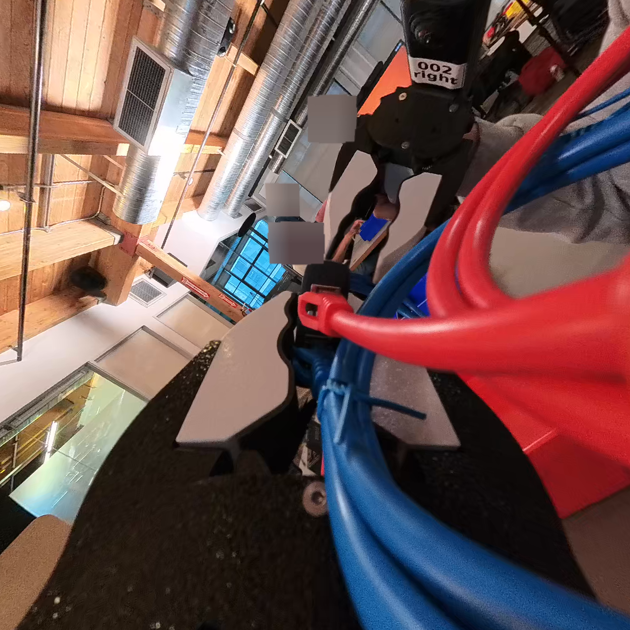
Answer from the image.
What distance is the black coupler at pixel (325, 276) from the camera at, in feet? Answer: 0.3 feet.
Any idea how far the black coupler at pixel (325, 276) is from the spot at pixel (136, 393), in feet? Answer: 14.6 feet.
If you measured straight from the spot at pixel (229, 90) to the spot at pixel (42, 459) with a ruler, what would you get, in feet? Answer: 18.1 feet.
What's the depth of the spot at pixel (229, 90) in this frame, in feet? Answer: 13.7 feet.
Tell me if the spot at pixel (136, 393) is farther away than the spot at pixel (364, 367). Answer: Yes.
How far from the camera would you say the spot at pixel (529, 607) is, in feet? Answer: 0.1 feet.
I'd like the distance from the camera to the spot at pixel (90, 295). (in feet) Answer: 13.2 feet.
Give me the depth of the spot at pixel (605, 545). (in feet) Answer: 0.7 feet.
